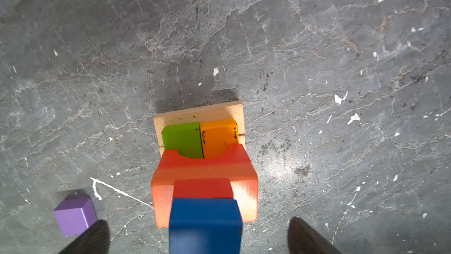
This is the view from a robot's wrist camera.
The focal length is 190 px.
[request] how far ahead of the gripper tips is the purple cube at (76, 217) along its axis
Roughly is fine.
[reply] Something like 0.07 metres.
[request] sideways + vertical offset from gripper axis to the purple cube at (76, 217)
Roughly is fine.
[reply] Go 0.12 metres to the left and 0.07 metres down.
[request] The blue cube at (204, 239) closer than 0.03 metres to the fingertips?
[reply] Yes
